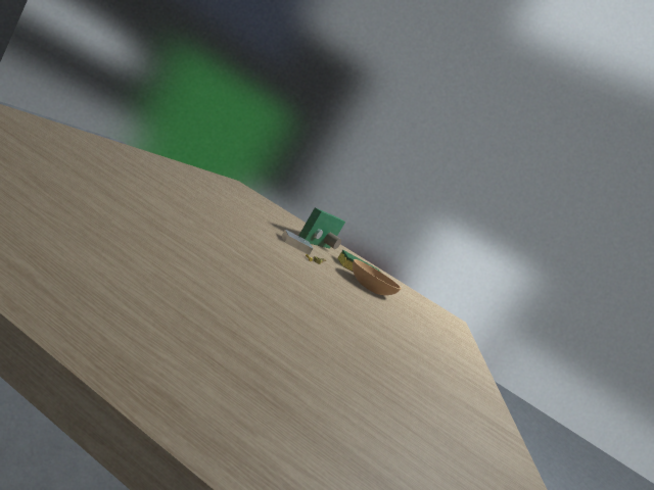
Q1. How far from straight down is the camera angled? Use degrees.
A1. 82°

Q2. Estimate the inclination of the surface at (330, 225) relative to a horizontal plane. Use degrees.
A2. 90°

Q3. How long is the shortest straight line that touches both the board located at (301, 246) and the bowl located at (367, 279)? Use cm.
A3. 9.4 centimetres

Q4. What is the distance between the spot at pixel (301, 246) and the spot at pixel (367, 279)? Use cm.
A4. 15.4 centimetres

